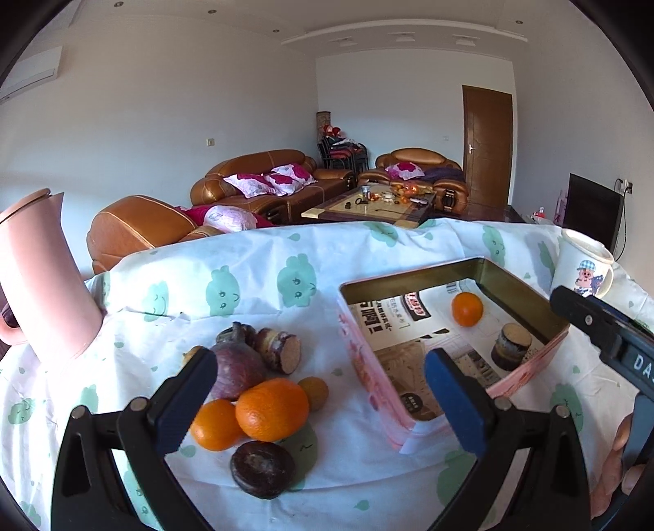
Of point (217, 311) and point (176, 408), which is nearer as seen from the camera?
point (176, 408)

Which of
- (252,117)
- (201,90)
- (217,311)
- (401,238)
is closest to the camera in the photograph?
(217,311)

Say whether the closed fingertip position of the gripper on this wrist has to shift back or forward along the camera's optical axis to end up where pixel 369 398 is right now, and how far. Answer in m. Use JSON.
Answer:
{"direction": "forward", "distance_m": 0.040}

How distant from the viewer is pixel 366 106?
3.57 m

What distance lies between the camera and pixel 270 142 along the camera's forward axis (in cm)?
312.7

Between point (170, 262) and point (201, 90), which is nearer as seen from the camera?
point (170, 262)

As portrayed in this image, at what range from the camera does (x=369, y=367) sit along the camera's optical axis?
0.529 ft

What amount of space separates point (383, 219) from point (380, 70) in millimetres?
3689

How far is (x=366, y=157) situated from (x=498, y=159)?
7.886 ft

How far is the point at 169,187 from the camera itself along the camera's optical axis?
6.720 feet

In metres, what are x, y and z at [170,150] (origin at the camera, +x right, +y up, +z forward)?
(-1.487, 1.293, 1.925)

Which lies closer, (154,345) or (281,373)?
(281,373)

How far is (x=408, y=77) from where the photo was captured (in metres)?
3.00

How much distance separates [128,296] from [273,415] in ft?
0.92

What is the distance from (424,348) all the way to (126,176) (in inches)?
98.53

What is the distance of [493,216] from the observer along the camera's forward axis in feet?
10.21

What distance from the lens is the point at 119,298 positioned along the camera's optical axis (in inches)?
10.69

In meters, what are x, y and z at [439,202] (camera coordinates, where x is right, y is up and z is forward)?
(1.578, 1.017, 2.930)

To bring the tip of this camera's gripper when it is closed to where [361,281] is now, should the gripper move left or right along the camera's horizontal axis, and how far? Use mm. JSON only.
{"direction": "right", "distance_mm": 39}

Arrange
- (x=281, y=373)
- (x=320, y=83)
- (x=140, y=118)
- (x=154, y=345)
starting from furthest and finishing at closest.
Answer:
1. (x=320, y=83)
2. (x=140, y=118)
3. (x=154, y=345)
4. (x=281, y=373)

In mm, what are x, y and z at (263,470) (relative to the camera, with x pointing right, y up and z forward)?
(-32, -109, 109)

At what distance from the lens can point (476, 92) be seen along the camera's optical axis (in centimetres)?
264.2

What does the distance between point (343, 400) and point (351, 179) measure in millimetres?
3695

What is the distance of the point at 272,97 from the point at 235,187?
73.92 inches

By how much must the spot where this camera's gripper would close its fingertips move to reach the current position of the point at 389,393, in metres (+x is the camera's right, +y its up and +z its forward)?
(0.041, -0.032, 0.001)

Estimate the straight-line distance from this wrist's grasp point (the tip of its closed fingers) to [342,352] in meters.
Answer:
0.10

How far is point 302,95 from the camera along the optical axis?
342.4 centimetres
